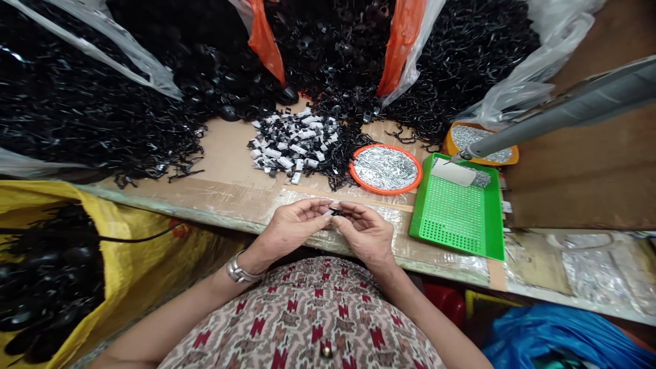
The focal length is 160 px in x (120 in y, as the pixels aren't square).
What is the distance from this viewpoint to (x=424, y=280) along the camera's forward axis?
1.711 ft

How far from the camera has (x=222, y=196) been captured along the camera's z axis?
30.9 centimetres

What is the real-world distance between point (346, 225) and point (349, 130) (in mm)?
303

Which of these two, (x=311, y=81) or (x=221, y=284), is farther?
(x=311, y=81)

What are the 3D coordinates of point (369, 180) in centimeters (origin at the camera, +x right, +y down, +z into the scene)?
(9.4, -0.5, 33.7)

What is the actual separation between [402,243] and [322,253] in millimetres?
179

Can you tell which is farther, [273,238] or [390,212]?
[390,212]

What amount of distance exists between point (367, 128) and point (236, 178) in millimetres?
354

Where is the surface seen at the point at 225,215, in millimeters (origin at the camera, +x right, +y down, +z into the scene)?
(-181, 79, 291)

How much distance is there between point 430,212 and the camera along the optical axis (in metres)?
0.318

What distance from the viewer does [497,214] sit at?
0.307 meters

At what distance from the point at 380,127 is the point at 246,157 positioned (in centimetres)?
35.2

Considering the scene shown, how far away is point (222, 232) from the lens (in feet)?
1.779

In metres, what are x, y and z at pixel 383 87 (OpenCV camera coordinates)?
(0.140, -0.298, 0.382)

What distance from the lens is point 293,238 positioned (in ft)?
0.684

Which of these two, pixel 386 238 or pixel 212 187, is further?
pixel 212 187

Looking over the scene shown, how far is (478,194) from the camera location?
35.3 cm

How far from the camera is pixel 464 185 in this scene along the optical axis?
13.94 inches

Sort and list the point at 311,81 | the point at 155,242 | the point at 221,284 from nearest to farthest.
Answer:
the point at 221,284, the point at 155,242, the point at 311,81

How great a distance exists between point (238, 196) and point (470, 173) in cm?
49.7

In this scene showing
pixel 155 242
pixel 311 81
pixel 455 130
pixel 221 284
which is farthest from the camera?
pixel 311 81

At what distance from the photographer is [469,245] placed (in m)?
0.297

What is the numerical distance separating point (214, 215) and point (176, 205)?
0.077 metres
